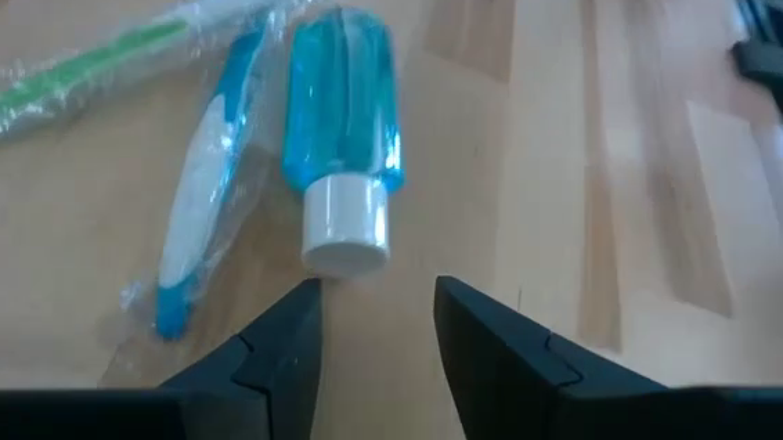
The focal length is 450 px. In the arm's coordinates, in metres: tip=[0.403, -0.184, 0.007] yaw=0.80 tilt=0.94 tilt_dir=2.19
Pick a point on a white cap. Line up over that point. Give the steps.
White cap: pixel (346, 222)
Spot straight below the gripper: (367, 310)
Error right in the image ~ -0.012 m
Error up in the image ~ 0.014 m
Image right, in the arm's axes = (cos(yaw), sin(yaw)) = (cos(0.80), sin(0.80)) = (0.697, 0.717)
Image up, in the arm's axes = (-sin(yaw), cos(yaw)) = (-0.717, 0.697)
Move = error right * image right + error up * image up = -0.012 * (0.697, 0.717) + 0.014 * (-0.717, 0.697) = (-0.018, 0.001) m
New position = tip + move = (0.403, -0.184) + (-0.018, 0.001) = (0.385, -0.183) m
Distance to move = sqrt((-0.018)**2 + 0.001**2) = 0.018 m
Lined up before moving (within 0.02 m)? 0.018 < 0.02, so yes
